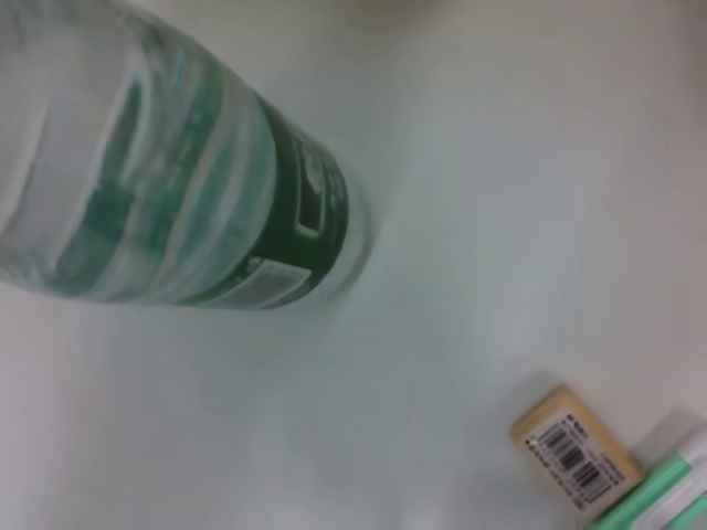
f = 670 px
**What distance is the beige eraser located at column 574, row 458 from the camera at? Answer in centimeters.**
18.9 cm.

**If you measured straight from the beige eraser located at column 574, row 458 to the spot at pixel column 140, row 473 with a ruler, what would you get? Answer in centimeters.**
14.7 cm.

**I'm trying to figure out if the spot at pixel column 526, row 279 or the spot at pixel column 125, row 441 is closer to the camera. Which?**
The spot at pixel column 526, row 279.

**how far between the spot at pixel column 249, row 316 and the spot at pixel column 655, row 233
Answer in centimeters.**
13.3 cm.

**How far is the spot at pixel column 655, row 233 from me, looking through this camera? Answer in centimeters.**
19.9 cm.

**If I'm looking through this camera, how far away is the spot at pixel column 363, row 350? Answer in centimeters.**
22.0 cm.

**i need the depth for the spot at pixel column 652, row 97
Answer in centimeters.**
20.4 cm.

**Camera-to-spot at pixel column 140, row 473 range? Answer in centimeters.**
23.8 cm.

